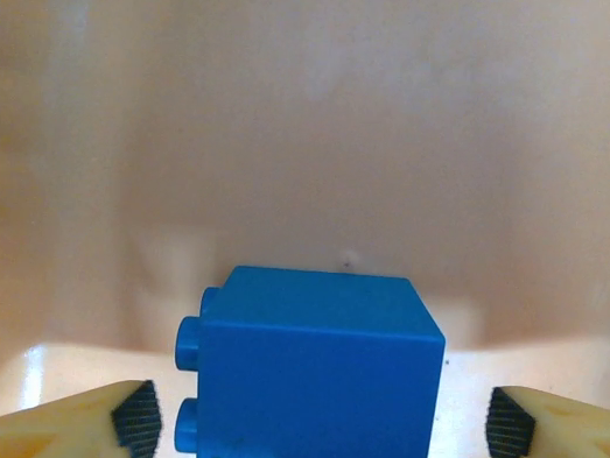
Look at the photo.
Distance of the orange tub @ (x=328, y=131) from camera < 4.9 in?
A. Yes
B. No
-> A. Yes
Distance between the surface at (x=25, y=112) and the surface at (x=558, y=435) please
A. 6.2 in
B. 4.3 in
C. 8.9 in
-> B. 4.3 in
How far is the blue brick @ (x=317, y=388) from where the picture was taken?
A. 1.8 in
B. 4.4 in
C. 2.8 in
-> C. 2.8 in
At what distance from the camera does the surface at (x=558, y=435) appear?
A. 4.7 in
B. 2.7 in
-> B. 2.7 in
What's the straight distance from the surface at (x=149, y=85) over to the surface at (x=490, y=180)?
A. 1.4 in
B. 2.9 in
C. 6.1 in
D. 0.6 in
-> B. 2.9 in
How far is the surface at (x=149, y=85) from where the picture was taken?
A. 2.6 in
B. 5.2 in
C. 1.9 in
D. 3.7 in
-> D. 3.7 in
